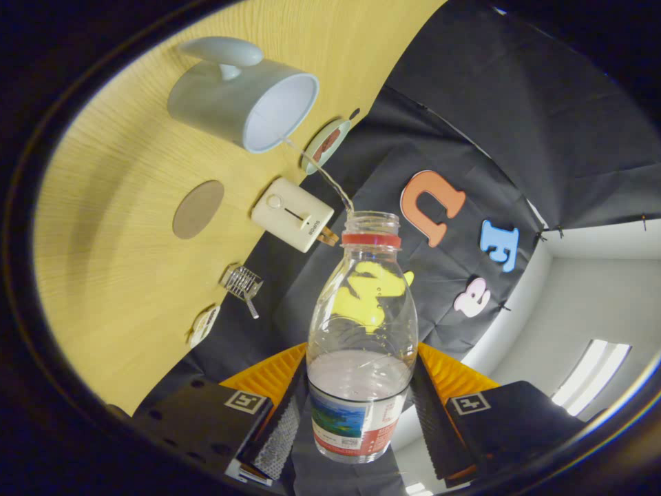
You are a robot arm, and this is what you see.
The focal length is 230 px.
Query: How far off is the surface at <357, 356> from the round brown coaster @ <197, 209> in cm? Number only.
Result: 26.2
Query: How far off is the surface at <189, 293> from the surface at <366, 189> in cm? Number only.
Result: 71.9
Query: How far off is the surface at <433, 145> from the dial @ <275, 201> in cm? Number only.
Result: 82.0
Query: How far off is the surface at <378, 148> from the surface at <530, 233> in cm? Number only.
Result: 116.1
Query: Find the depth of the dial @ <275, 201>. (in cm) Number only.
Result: 43.3
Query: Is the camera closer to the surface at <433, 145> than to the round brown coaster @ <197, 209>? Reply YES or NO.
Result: NO.
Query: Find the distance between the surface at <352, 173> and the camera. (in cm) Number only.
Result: 82.0
